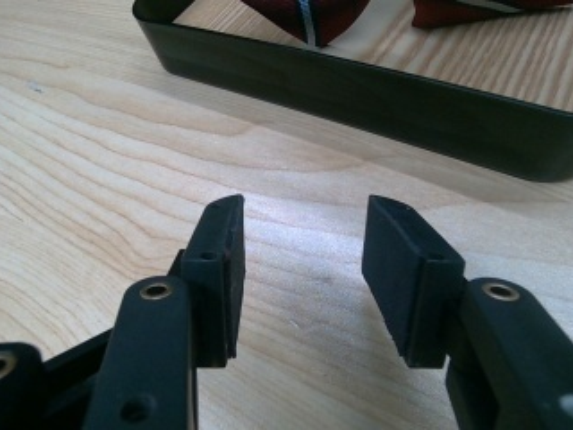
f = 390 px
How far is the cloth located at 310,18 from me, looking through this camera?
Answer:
0.150 m
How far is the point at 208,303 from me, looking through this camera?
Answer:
0.074 m
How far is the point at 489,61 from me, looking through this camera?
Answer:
0.148 m
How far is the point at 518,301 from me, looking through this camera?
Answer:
0.067 m
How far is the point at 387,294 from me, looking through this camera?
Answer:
0.090 m
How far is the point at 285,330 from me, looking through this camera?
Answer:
0.118 m
